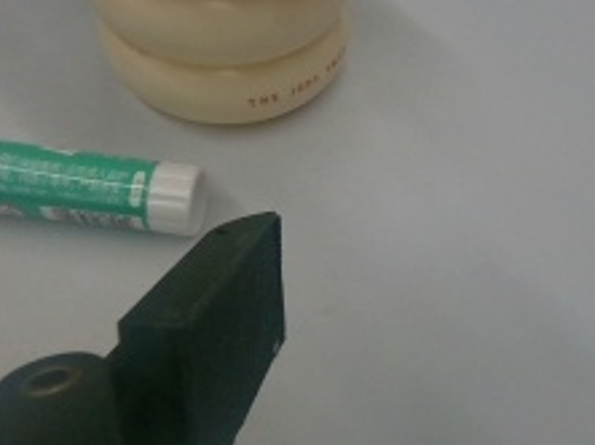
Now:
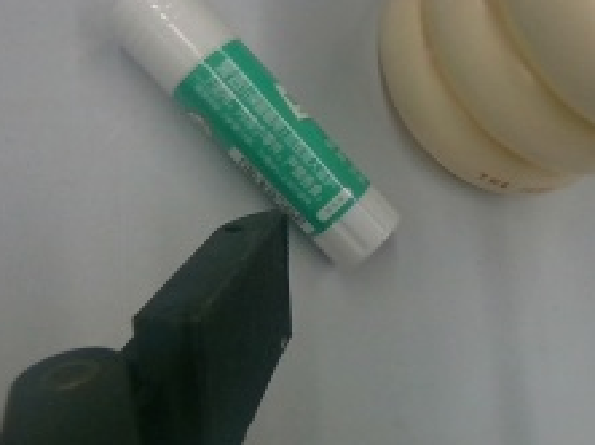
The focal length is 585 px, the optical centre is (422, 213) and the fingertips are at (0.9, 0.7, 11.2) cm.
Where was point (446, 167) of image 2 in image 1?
[228, 122]
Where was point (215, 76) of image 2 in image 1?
out of view
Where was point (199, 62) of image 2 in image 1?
out of view
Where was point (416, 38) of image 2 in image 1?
[125, 49]
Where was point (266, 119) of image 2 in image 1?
[44, 167]
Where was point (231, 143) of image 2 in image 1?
[36, 205]
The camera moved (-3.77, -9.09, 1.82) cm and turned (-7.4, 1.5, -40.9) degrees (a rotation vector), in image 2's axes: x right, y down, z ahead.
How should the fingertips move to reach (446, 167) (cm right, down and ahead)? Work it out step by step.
Match in image 1: (228, 122)
Lens distortion: small
Corrected for the turn = (228, 122) rotated by (7.4, -1.5, 40.9) degrees = (343, -69)
Shift in y = -69 - 167 = -236 px
Pixels from centre = -69 - 213 = -282 px
Depth = (focal length · move down - pixels from centre · move ahead) / shift = (585 · (-9.09) - (-282) · 1.82) / (-236) = (-5317.65 - (-513.24)) / (-236) = -4804.41 / (-236) = 20.4 cm
Right of the camera = (x - centre x) · depth / focal length = (446 - 422) · 20.4 / 585 = 0.8 cm
Down from the camera = (y - centre y) · depth / focal length = (167 - 213) · 20.4 / 585 = -1.6 cm
Offset = (right, down, depth) - fingertips = (0.8, -1.6, 20.4) - (0.9, 0.7, 11.2) = (-0.1, -2.3, 9.2) cm
Would the fingertips close on that exact spot? no
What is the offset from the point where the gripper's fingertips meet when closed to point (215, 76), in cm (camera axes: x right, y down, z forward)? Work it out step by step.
Match in image 1: out of view, so can't triangulate
Depth by eye ≈ 15.7 cm
Right of the camera = (x - centre x) · depth / focal length = (215 - 422) · 15.7 / 585 = -5.6 cm
Down from the camera = (y - centre y) · depth / focal length = (76 - 213) · 15.7 / 585 = -3.7 cm
Offset = (right, down, depth) - fingertips = (-5.6, -3.7, 15.7) - (0.9, 0.7, 11.2) = (-6.5, -4.4, 4.5) cm
Would the fingertips close on that exact spot? no
